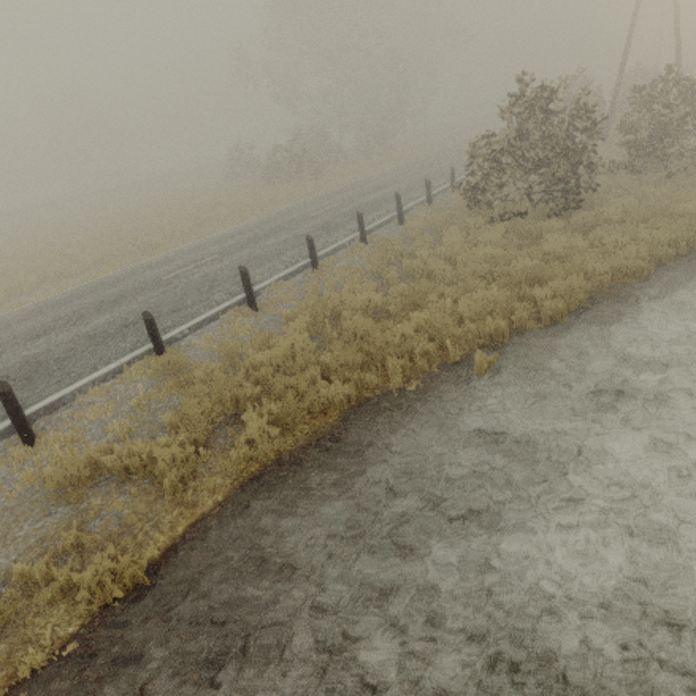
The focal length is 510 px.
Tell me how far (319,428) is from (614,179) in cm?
1432

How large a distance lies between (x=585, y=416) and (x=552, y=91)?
390 inches

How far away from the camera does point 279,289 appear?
40.8 ft

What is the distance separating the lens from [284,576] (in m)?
4.95

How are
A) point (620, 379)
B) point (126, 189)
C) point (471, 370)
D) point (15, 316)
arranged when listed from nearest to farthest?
point (620, 379) → point (471, 370) → point (15, 316) → point (126, 189)

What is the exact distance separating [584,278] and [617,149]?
1661 centimetres

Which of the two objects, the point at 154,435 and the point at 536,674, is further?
the point at 154,435

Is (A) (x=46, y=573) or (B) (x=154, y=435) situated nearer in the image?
(A) (x=46, y=573)

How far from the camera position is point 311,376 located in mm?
7803

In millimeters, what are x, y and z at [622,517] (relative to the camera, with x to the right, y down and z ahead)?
(2685, 1652, 4992)

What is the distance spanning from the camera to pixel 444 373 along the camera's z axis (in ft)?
25.9

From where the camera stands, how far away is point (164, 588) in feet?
16.5

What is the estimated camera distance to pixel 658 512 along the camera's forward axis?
497 centimetres

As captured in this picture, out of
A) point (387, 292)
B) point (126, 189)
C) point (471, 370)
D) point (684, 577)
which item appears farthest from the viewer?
point (126, 189)

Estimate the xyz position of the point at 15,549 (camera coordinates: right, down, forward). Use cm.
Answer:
(-362, 218, 557)

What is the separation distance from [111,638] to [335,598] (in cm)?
204

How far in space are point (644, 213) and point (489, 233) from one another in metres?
3.82

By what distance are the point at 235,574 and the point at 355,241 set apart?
459 inches

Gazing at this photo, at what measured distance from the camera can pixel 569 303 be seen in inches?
358

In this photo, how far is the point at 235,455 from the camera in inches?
252

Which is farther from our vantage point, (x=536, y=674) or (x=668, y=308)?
(x=668, y=308)

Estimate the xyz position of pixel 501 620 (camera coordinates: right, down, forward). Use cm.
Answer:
(127, 225, 423)

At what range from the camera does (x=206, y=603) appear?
15.8 feet
